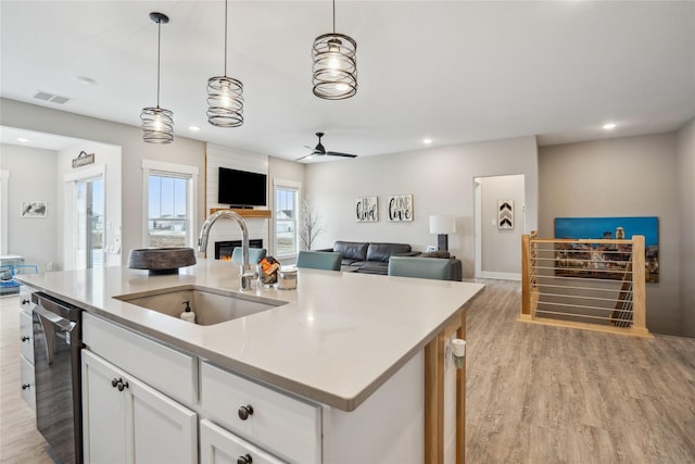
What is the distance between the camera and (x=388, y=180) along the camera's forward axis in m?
7.34

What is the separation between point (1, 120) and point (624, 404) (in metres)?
6.67

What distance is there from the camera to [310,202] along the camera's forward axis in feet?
27.7

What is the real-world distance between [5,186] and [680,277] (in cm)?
1198

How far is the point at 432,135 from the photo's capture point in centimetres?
579

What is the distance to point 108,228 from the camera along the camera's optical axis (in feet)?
17.2

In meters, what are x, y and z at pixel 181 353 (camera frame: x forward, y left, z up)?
(1.02, 0.50, -0.37)

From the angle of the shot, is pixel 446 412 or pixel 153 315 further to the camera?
pixel 446 412

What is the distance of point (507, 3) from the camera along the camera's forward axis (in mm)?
2367

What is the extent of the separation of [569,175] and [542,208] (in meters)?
0.75

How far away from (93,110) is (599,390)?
243 inches

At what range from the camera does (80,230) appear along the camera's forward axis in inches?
249

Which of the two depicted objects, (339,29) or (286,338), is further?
(339,29)

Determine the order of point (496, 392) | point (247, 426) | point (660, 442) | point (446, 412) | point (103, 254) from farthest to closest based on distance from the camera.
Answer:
point (103, 254), point (496, 392), point (660, 442), point (446, 412), point (247, 426)

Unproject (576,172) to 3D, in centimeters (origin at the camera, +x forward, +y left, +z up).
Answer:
(637, -428, 112)

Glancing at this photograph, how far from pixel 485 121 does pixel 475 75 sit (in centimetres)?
167

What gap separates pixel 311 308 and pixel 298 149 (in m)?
5.91

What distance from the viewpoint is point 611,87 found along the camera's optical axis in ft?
12.3

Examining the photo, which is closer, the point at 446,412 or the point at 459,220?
the point at 446,412

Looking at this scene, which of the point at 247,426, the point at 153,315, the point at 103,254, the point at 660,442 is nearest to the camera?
the point at 247,426

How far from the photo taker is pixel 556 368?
290 centimetres

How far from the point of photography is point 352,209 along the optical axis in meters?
7.80

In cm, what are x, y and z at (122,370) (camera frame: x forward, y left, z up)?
(128, 85, -52)
